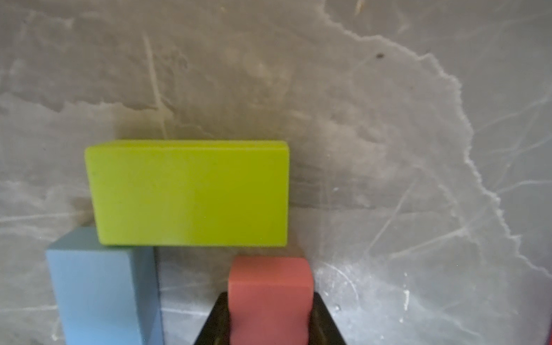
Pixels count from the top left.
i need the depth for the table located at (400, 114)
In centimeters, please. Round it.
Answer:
It's about 8 cm away.
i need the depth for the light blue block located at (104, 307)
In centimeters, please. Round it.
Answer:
Depth: 8 cm.
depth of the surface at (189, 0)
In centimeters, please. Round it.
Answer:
About 7 cm from the camera.
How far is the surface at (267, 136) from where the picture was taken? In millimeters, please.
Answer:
82 mm.
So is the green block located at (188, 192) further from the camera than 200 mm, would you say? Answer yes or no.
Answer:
no
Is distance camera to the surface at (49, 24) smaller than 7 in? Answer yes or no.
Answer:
yes
